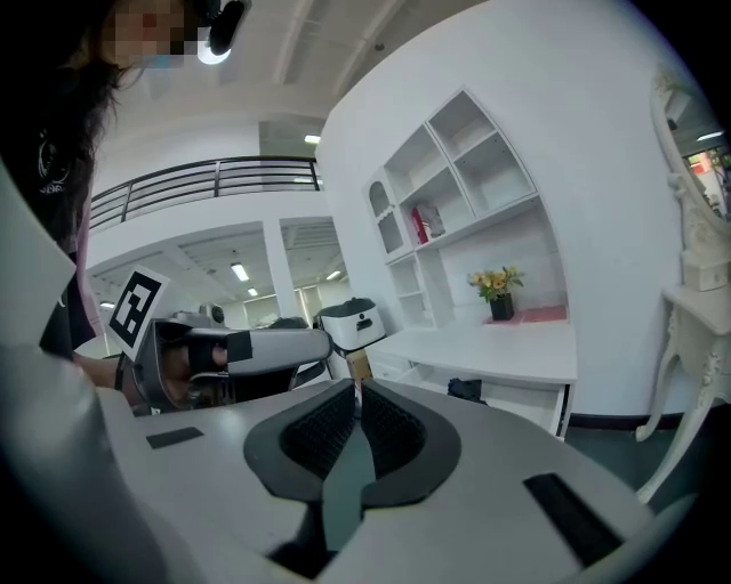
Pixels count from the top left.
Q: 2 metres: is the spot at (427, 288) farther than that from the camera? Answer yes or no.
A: No
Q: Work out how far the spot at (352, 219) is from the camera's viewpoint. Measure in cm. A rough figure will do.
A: 193 centimetres
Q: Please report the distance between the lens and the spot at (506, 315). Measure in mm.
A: 695 millimetres
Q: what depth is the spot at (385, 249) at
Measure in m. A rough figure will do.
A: 1.23 metres
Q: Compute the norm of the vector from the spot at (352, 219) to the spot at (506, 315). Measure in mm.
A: 1773 millimetres
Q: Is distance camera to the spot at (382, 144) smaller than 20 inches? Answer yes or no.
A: No
